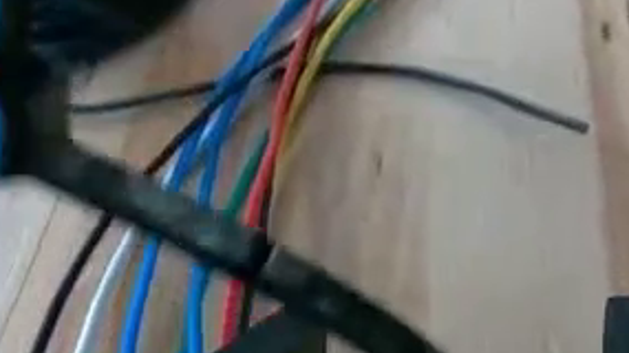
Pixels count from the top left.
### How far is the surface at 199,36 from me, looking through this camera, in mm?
The camera sees the surface at 199,36 at a depth of 201 mm.

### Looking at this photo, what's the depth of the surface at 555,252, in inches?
Seen from the camera, the surface at 555,252 lies at a depth of 5.4 in.

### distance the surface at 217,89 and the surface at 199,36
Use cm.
A straight line from the surface at 217,89 to the surface at 199,36 would be 2.6 cm long.

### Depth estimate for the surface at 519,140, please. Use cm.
In camera coordinates, the surface at 519,140 has a depth of 16.0 cm.

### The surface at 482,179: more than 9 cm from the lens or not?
yes

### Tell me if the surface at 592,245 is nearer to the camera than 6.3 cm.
no

